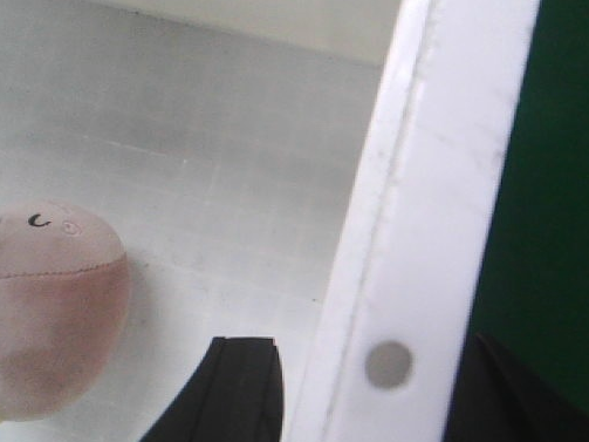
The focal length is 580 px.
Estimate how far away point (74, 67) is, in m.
0.323
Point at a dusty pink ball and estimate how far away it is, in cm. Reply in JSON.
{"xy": [48, 312], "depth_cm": 24.4}
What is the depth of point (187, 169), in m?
0.313
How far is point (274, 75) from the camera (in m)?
0.317
